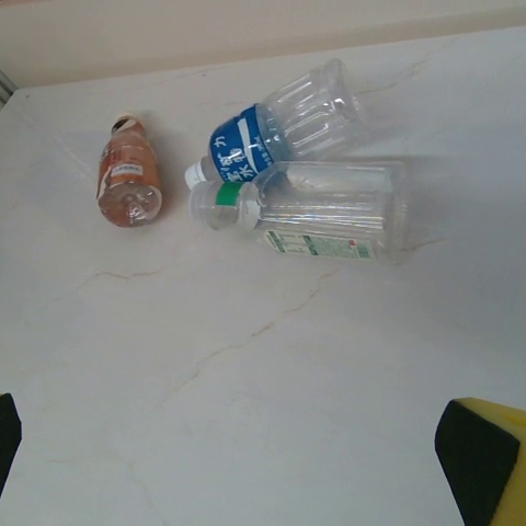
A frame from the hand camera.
Which of the orange-labelled bottle at (129, 196) or the blue-labelled bottle at (305, 121) could be slid left, as the camera sees it, without getting any closer to the other?
the orange-labelled bottle

Which direction, left or right, should a viewer glance to move from the blue-labelled bottle at (305, 121) over to the orange-labelled bottle at (129, 196) in this picture?
left

